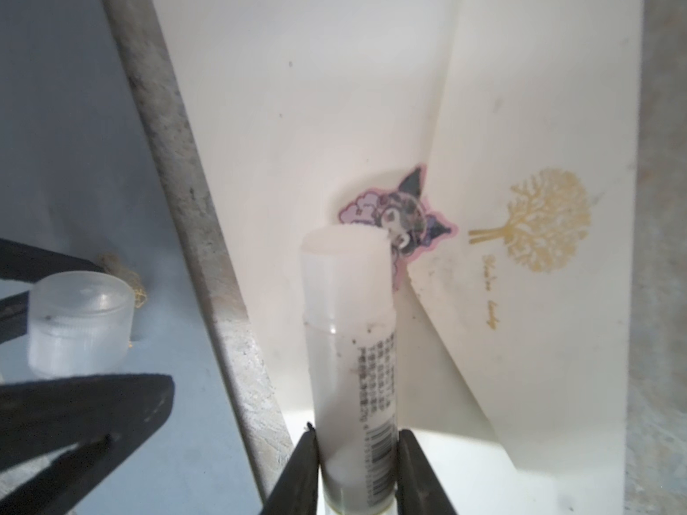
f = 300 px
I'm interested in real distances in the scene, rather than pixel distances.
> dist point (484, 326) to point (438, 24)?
Looks like 74mm.
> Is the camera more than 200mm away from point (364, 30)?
no
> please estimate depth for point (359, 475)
It's 78mm away.
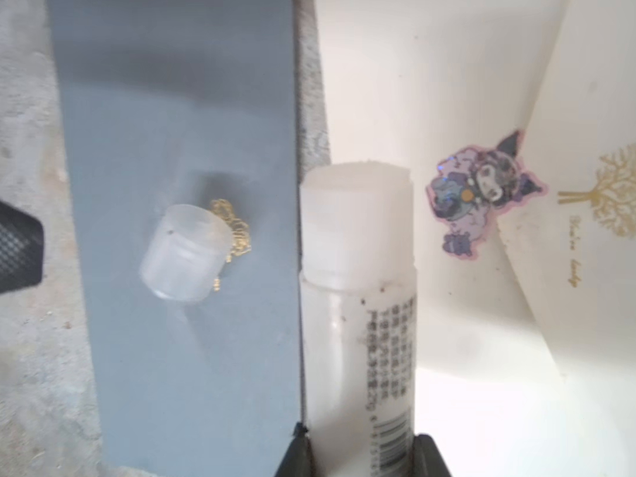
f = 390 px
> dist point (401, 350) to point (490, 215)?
Looks like 64mm.
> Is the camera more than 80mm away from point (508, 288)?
yes
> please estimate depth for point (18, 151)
It's 196mm away.
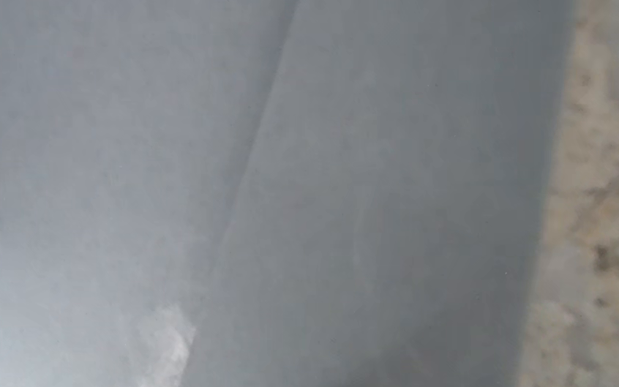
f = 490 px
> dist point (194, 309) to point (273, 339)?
Looks like 13mm.
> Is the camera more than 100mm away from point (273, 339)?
no
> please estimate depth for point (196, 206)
It's 73mm away.
